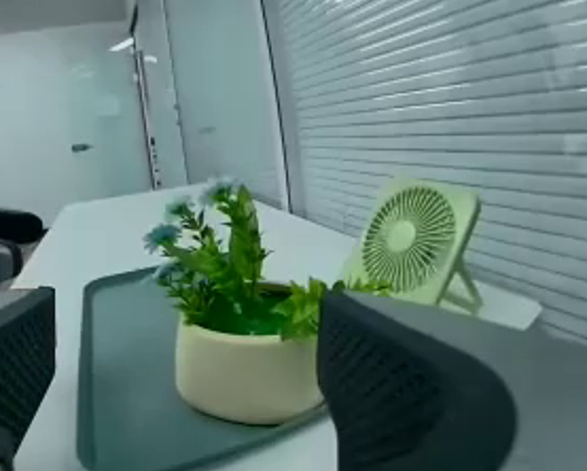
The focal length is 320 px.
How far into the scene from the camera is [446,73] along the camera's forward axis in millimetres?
403

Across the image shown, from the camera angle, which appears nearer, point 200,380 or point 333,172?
point 200,380

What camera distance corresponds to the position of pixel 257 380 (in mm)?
216

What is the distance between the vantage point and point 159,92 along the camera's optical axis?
1909mm

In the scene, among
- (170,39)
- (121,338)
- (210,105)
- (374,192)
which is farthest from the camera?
(170,39)

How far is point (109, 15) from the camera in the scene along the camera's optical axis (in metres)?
2.612

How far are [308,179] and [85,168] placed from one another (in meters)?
3.220

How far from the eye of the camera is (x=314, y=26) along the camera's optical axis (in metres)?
0.571

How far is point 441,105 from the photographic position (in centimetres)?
43.0

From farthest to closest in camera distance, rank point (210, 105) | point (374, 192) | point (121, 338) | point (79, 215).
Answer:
point (210, 105) → point (79, 215) → point (374, 192) → point (121, 338)

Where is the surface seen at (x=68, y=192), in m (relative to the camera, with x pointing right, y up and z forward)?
(-2.431, 0.349, 2.953)

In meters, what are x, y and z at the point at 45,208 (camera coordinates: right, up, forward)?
(-2.672, 0.129, 2.868)

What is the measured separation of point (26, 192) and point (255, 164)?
10.654ft

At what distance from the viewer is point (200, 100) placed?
126.0cm

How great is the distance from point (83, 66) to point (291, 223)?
3.433 m

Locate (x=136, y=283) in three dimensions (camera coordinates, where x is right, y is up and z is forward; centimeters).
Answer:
(-21.2, -7.7, 42.6)

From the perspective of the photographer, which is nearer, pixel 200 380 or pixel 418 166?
pixel 200 380

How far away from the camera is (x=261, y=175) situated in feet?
3.078

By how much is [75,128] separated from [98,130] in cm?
26.9

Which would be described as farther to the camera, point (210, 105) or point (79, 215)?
point (210, 105)

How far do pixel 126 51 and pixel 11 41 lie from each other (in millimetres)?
1379

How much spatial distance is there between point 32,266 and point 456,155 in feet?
2.324

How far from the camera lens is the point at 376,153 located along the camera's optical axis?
57.4 centimetres
